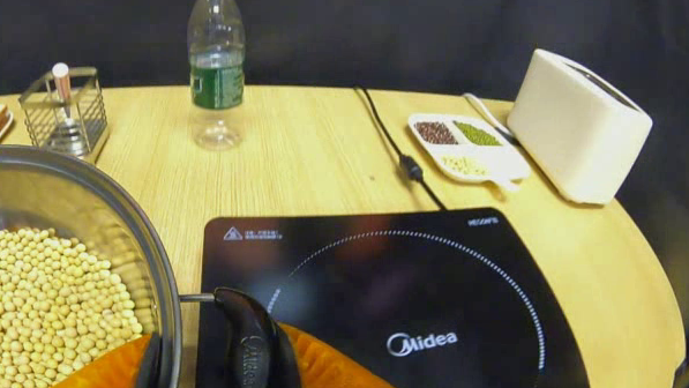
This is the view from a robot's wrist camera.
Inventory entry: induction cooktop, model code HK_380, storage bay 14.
Query: how far away is the wooden table seen at (297, 151) from the camera in this shot
Result: That's 477 mm.
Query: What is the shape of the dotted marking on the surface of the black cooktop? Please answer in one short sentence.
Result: The dotted marking is circular.
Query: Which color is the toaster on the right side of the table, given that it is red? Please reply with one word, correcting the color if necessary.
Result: White
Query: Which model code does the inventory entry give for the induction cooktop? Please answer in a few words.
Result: Model code HK_380
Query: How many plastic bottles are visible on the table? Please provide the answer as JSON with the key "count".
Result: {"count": 1}
